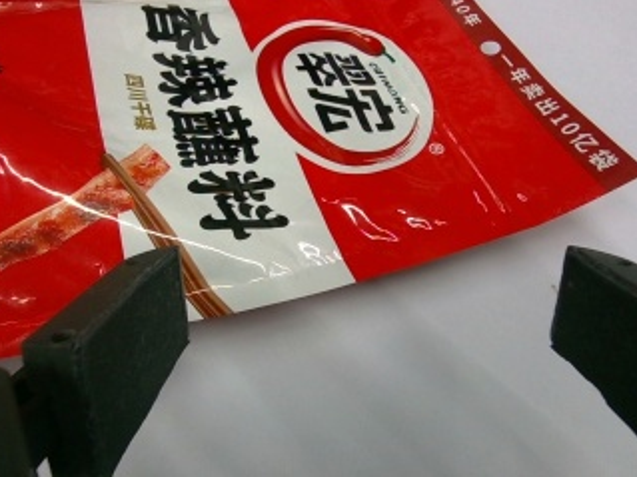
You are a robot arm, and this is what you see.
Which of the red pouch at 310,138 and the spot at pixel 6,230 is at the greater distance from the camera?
The red pouch at 310,138.
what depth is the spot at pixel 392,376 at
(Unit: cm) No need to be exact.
Roughly 12 centimetres.
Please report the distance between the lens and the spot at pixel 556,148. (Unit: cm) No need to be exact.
Roughly 15 centimetres.
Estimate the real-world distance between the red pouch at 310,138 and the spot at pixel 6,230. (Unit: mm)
Roughly 90 millimetres.
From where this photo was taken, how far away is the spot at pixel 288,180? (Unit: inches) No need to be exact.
Roughly 6 inches.
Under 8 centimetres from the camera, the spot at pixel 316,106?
No.
